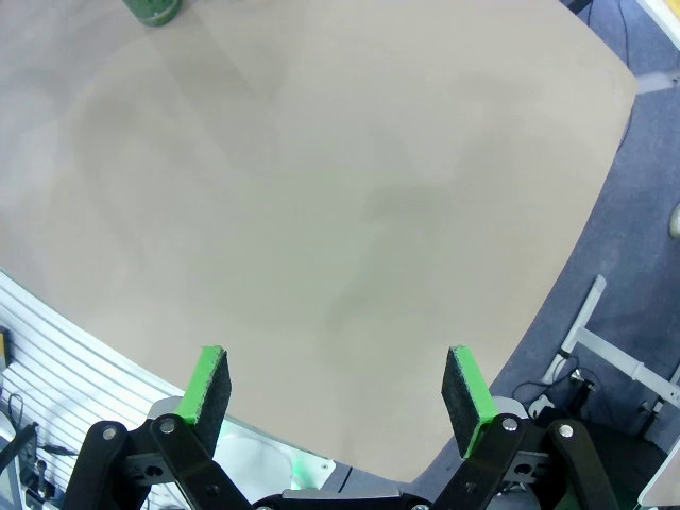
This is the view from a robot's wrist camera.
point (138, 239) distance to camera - 34.0 centimetres
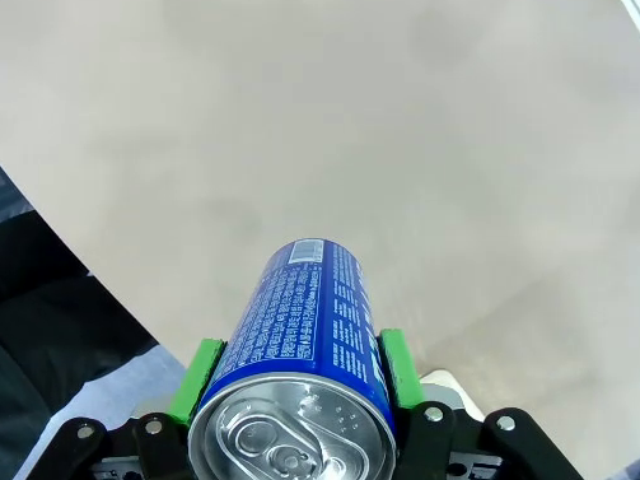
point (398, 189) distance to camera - 40.7 centimetres
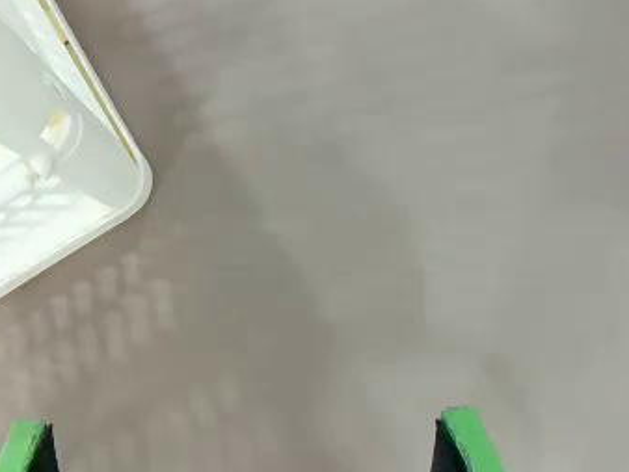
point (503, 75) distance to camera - 26.3 centimetres
